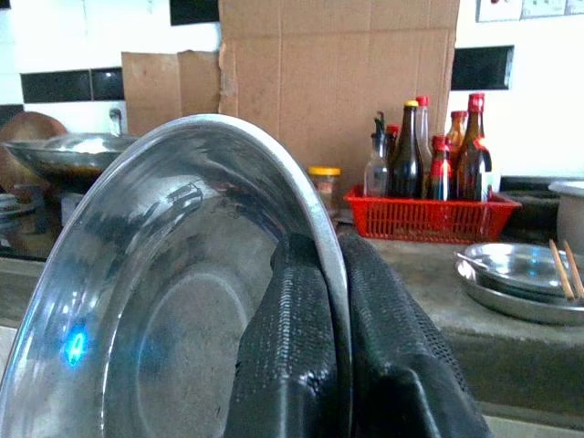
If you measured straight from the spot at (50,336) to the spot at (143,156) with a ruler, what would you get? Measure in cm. Looks like 9cm.
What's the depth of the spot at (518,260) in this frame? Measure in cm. About 48cm.
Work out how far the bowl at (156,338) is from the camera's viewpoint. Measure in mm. Its depth is about 163mm.
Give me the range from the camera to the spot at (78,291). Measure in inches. Somewhere near 7in.
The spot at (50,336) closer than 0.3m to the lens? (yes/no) Yes.
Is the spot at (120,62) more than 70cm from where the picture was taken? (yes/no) Yes.
